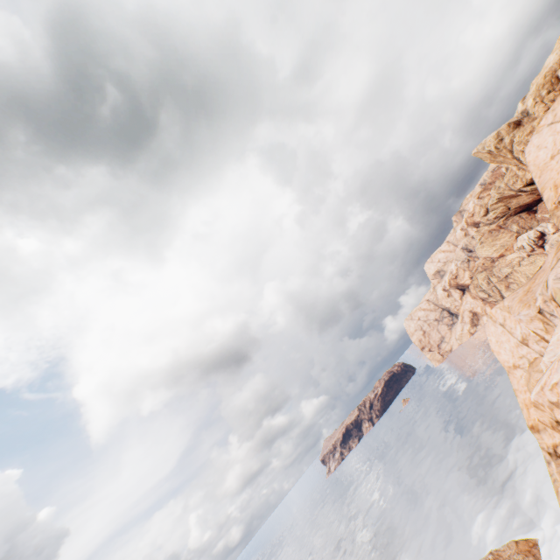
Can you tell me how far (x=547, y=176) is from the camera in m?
25.9

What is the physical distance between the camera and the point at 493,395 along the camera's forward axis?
7006 cm

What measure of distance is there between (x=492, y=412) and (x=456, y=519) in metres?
26.7

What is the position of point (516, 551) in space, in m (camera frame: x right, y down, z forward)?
(27.87, 31.99, 32.97)

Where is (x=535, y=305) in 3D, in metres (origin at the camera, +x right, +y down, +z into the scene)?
(22.99, 2.32, 25.16)

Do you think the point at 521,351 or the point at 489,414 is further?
the point at 489,414

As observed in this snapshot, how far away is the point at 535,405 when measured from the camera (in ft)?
45.0

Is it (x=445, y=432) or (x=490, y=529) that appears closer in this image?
(x=490, y=529)

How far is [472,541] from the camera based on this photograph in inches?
1645

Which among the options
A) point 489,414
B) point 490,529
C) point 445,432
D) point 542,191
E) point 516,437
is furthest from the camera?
point 445,432

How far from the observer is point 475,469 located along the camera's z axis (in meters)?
54.1

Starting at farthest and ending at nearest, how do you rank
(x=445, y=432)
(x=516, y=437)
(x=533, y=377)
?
(x=445, y=432)
(x=516, y=437)
(x=533, y=377)

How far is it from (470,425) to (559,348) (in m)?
66.0

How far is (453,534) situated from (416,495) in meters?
22.7

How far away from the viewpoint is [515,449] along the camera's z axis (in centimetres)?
4819

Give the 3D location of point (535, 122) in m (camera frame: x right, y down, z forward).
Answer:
(71.74, -44.17, 78.75)

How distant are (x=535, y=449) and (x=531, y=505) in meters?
10.2

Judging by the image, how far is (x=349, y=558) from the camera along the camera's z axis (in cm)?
7338

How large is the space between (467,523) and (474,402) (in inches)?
1566

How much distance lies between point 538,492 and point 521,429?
15.7 meters

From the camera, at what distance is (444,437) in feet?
255

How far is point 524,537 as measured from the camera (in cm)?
3484

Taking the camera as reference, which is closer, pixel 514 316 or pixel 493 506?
pixel 514 316
